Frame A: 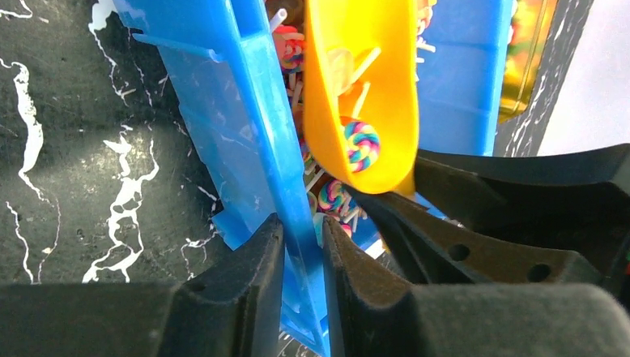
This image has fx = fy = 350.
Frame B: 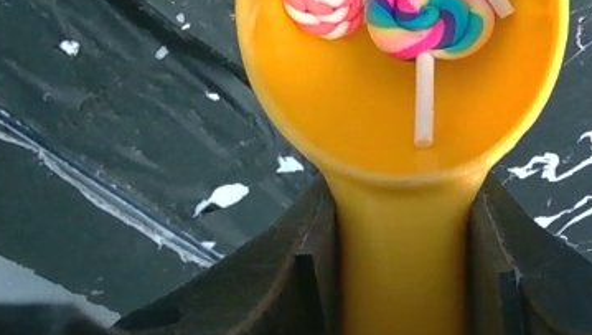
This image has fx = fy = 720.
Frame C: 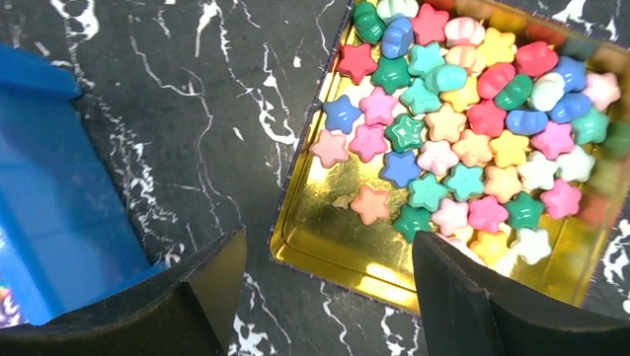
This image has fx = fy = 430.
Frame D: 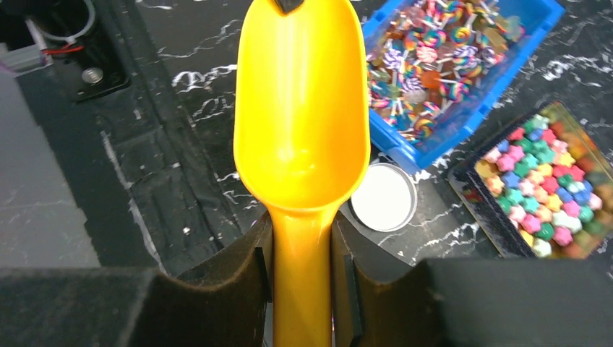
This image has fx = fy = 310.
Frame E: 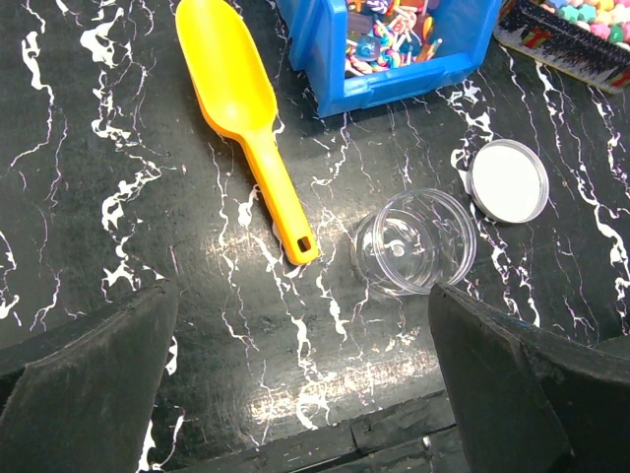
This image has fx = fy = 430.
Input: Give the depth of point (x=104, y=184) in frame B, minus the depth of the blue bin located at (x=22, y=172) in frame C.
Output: 0.094 m.
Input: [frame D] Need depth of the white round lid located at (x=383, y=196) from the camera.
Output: Approx. 0.397 m.
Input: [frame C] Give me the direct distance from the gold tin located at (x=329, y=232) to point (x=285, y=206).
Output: Approx. 0.040 m.
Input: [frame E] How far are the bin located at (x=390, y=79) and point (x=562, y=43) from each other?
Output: Approx. 0.214 m.
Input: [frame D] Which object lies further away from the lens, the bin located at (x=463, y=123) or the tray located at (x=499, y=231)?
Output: The tray.
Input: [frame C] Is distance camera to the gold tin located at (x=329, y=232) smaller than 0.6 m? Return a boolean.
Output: True
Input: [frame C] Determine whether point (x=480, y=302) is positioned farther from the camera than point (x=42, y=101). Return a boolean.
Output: False
